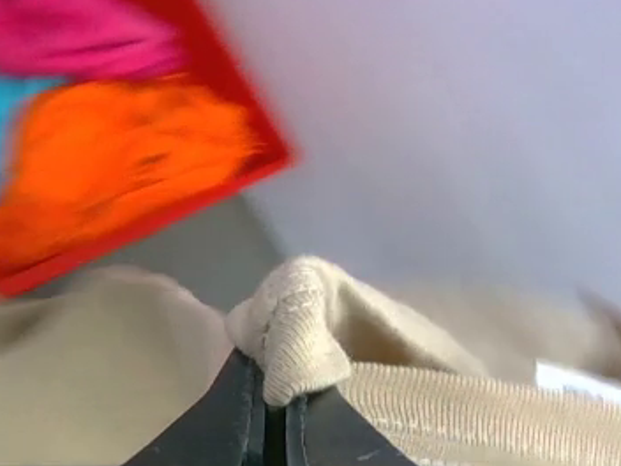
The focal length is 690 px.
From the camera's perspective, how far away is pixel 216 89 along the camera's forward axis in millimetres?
797

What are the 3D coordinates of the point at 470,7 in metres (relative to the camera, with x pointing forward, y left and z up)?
(0.715, -0.160, 0.227)

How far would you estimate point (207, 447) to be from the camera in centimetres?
8.6

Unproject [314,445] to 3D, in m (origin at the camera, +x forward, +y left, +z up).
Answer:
(0.087, -0.001, -0.027)

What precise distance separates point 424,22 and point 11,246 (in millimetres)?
477

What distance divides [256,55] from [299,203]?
193mm

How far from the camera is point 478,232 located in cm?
77.6

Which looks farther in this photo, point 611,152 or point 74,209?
point 611,152

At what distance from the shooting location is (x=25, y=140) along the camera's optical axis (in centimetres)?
55.4

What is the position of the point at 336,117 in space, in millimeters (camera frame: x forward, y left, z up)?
(834, -29, 137)

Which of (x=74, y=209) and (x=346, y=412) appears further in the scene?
(x=74, y=209)

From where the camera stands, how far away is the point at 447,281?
81.6 centimetres

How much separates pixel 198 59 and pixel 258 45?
9.7cm

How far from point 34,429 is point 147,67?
1.191ft

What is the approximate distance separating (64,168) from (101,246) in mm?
72

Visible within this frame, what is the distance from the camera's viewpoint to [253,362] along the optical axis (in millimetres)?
123

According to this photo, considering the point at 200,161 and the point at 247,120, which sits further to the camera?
the point at 247,120

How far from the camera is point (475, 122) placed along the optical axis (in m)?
0.744

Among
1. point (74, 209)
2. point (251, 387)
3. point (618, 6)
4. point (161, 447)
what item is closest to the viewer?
point (161, 447)

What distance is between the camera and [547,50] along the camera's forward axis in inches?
26.99

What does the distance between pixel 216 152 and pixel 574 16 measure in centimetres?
36.3

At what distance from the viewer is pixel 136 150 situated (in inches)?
24.27

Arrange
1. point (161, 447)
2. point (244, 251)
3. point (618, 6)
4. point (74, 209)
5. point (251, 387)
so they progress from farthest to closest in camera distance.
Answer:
point (244, 251) → point (618, 6) → point (74, 209) → point (251, 387) → point (161, 447)
